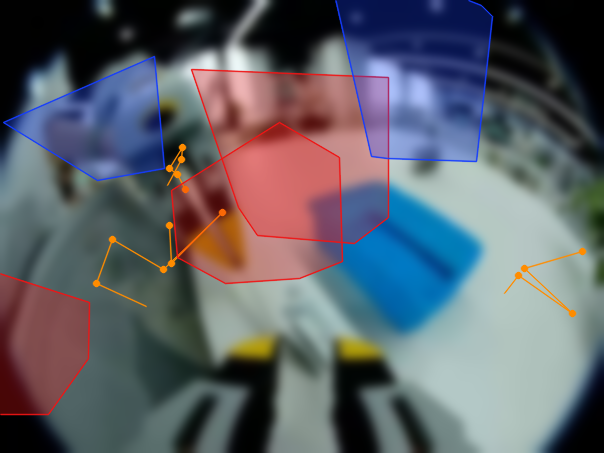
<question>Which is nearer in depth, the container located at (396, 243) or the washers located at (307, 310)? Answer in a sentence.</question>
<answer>Between the container located at (396, 243) and the washers located at (307, 310), the one closer to the camera is the washers.</answer>
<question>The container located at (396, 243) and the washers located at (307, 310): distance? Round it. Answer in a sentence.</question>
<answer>As the crow flies, the container located at (396, 243) to the washers located at (307, 310) is 0.14 m.</answer>
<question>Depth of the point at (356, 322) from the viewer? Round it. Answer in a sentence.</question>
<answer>Seen from the camera, the point at (356, 322) lies at a depth of 0.16 m.</answer>
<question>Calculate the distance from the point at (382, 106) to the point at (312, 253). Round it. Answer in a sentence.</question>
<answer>The 3D distance between the point at (382, 106) and the point at (312, 253) comes to 5.35 m.</answer>
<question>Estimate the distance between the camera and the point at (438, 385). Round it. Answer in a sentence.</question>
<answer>Measured from the camera, the point at (438, 385) is 0.10 m away.</answer>
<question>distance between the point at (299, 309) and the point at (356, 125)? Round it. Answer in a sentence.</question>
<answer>The vector from the point at (299, 309) to the point at (356, 125) has a length of 3.97 m.</answer>
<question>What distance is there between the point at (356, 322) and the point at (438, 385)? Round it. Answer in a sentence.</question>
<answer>A string stretched from the point at (356, 322) to the point at (438, 385) would measure 0.10 m.</answer>
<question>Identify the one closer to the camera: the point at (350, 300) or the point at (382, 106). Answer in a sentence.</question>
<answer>Between the point at (350, 300) and the point at (382, 106), the lens is nearest to the point at (350, 300).</answer>
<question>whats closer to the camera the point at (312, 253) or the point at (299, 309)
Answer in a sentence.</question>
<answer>Measured from the camera, the closer of the point at (312, 253) and the point at (299, 309) is the point at (299, 309).</answer>
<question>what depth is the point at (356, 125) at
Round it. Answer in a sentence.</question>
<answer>From where the picture was taken, the point at (356, 125) is about 3.25 m away.</answer>
